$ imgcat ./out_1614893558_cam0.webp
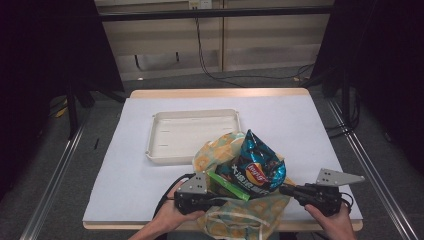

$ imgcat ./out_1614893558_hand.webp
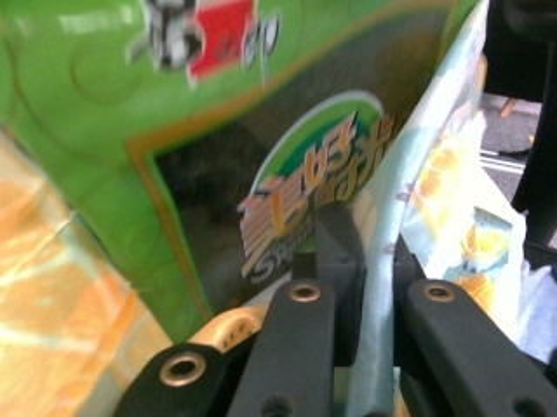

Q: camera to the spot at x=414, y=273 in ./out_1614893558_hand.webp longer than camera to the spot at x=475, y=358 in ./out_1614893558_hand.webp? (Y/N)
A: Y
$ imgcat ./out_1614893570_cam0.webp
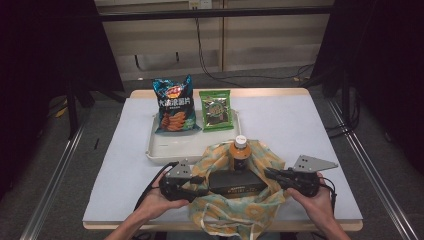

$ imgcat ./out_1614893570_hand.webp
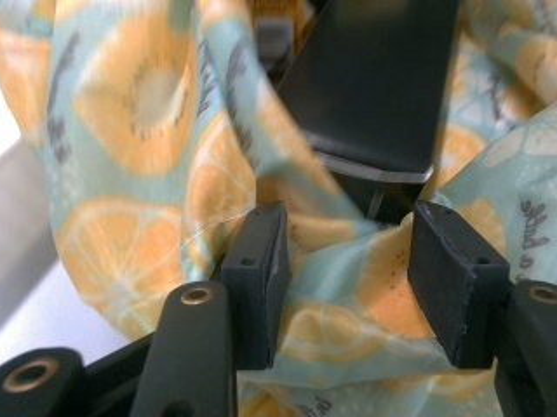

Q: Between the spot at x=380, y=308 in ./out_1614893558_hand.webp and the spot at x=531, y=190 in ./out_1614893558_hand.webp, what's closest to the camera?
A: the spot at x=380, y=308 in ./out_1614893558_hand.webp
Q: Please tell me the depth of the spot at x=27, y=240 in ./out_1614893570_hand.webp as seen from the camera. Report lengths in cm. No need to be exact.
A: about 14 cm
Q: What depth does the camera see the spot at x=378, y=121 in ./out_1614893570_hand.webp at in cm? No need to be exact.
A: about 11 cm
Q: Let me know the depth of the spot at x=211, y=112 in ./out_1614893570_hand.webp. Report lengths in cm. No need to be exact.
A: about 9 cm
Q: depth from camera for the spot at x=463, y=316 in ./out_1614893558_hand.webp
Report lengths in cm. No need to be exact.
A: about 6 cm
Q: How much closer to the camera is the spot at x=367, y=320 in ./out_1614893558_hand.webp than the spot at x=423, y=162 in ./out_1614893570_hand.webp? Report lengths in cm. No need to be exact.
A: 2 cm
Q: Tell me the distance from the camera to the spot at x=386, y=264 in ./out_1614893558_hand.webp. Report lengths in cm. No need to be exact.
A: about 8 cm
